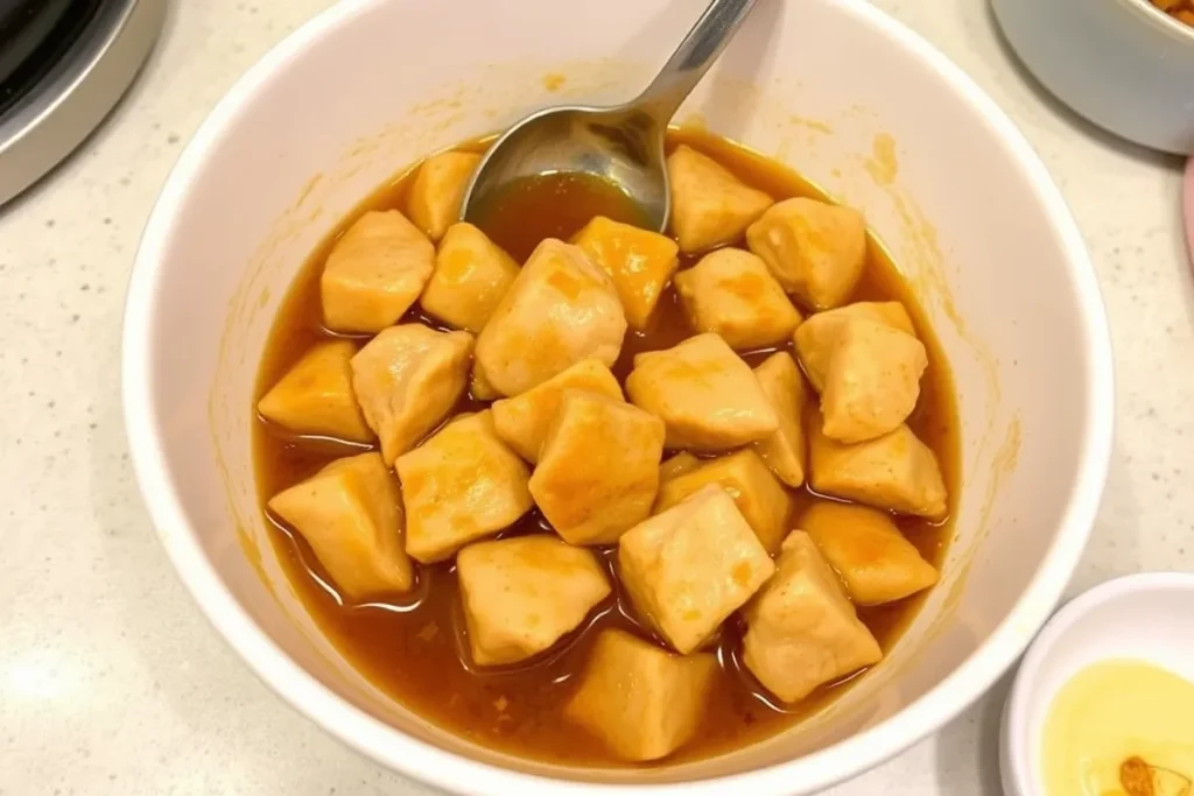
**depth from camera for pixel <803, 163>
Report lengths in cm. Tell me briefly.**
Estimated at 42.5 cm.

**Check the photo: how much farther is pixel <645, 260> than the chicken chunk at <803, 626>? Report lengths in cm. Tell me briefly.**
About 6.0 cm further away.

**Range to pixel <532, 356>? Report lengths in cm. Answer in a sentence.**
The camera is 37.3 cm from pixel <532, 356>.

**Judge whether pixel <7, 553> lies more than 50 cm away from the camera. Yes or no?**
No

